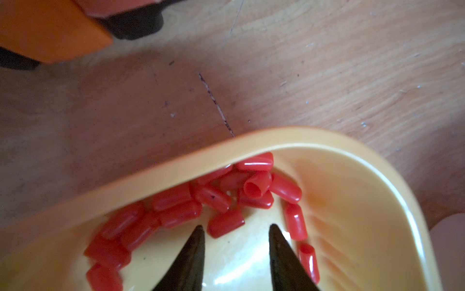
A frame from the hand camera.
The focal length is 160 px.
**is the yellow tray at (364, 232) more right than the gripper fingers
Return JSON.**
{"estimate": true}

